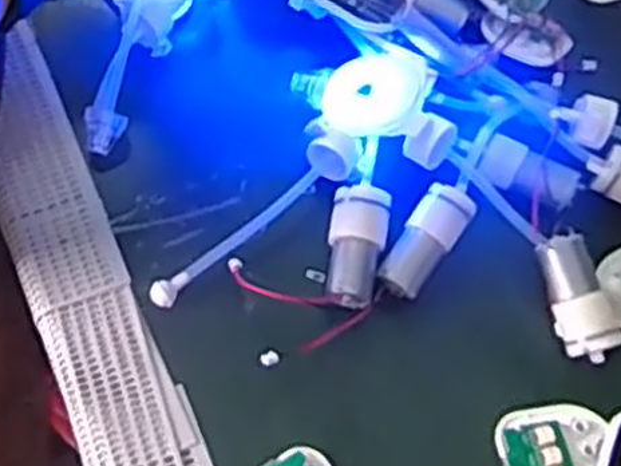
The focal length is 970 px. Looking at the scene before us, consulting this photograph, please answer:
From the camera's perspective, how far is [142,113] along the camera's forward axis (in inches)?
22.45

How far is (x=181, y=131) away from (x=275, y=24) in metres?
0.088

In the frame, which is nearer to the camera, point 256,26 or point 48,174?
point 48,174

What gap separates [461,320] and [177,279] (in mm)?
150

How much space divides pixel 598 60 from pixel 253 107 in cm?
20.4

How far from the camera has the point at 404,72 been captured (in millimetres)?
536

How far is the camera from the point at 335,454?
0.510m

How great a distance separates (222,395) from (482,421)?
0.133m

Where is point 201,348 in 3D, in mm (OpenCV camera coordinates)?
(-58, 61, 510)

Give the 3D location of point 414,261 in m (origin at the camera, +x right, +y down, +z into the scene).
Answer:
(0.052, 0.015, 0.521)

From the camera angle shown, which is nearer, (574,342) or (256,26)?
(574,342)

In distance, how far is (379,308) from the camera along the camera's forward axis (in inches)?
20.75

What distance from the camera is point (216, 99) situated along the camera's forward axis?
577 mm

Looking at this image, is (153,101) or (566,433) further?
(153,101)

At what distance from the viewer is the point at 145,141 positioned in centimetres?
56.1

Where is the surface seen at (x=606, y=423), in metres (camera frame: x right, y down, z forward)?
(0.142, 0.093, 0.501)

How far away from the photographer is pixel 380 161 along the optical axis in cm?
54.7

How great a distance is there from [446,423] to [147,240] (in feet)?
0.606

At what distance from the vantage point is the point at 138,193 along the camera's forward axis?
0.541 m

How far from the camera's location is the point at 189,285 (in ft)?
1.688

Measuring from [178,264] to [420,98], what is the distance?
155mm
